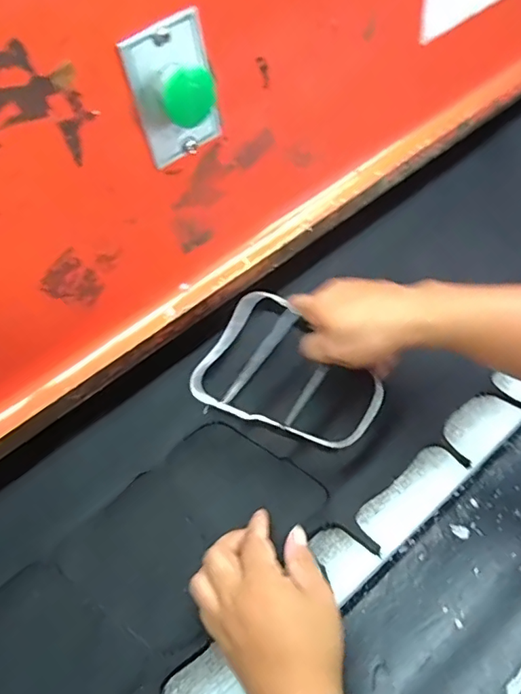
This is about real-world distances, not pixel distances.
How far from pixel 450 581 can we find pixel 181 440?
0.877ft

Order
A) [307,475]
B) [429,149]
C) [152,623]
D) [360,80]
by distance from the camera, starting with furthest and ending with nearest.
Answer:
1. [429,149]
2. [360,80]
3. [307,475]
4. [152,623]

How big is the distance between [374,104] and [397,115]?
0.04 m

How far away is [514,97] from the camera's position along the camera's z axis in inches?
25.65

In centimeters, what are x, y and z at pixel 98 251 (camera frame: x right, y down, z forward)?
(-12.7, -7.4, 41.9)

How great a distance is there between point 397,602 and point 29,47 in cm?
46.8

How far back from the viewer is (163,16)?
1.123 feet

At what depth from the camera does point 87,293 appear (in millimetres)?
434

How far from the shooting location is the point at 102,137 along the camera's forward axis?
0.36m

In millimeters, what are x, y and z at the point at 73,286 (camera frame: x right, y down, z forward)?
(-147, -47, 421)

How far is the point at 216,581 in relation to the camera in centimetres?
36.3

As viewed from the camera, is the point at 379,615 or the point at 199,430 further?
the point at 199,430

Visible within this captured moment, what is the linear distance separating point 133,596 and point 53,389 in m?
0.19

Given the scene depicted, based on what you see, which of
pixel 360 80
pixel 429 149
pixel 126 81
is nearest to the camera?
pixel 126 81

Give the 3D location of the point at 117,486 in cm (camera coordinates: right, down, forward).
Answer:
(-12.9, 12.7, 46.8)

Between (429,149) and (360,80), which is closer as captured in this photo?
(360,80)

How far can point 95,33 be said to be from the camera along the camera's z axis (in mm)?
322

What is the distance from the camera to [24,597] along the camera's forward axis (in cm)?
42.0

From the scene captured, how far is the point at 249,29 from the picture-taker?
1.286 ft

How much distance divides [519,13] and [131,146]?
0.50 metres

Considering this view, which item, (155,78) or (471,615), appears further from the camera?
(471,615)

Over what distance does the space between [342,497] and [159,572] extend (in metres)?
0.17

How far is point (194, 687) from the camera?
1.230 feet
